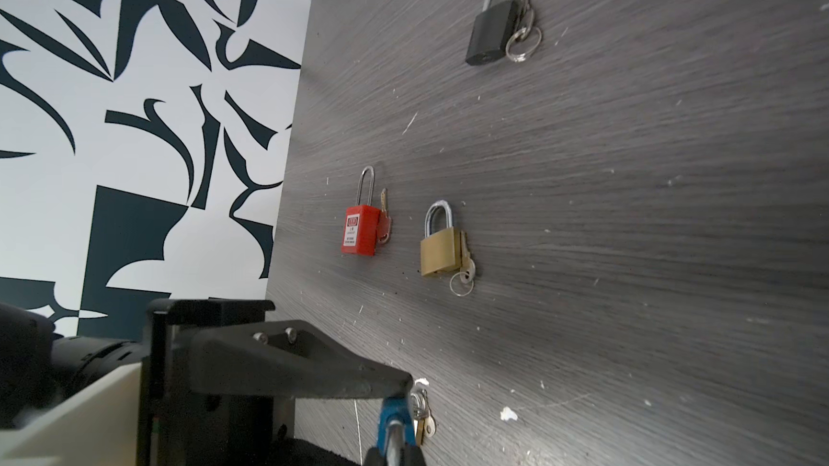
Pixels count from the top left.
Tap the red padlock at (361,221) on its right side, camera view. Does the red padlock at (361,221) end up closer or farther, relative to the black padlock at (495,23)? farther
For someone standing behind the camera and facing the same way, is the black padlock at (495,23) to their right or left of the red padlock at (361,221)? right
If the camera's view of one object were obstructed by the other after lining them up, which would be doing the obstructing, the red padlock at (361,221) or the black padlock at (495,23)? the black padlock
